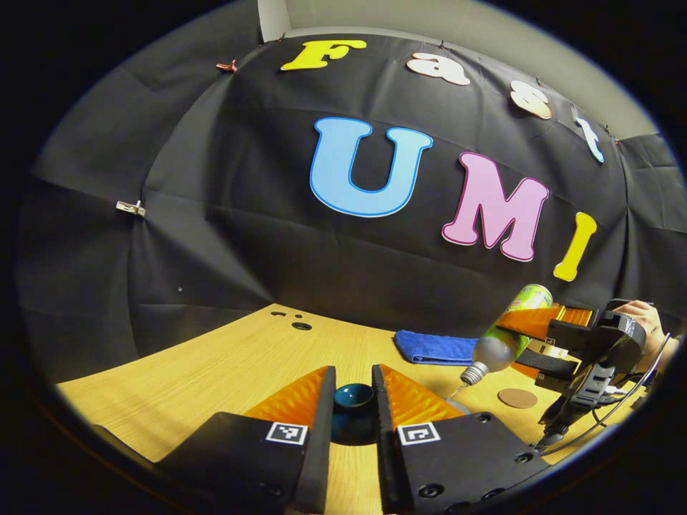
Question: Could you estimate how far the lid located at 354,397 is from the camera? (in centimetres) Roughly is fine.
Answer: 11 cm.

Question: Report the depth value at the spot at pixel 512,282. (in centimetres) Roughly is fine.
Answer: 63 cm.

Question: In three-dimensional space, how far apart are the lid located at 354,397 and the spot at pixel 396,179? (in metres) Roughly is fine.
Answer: 0.64 m.

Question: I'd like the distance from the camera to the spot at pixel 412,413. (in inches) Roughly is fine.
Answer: 3 in.

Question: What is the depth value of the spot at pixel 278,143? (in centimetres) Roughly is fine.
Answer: 61 cm.

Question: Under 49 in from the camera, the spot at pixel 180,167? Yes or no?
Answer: Yes.

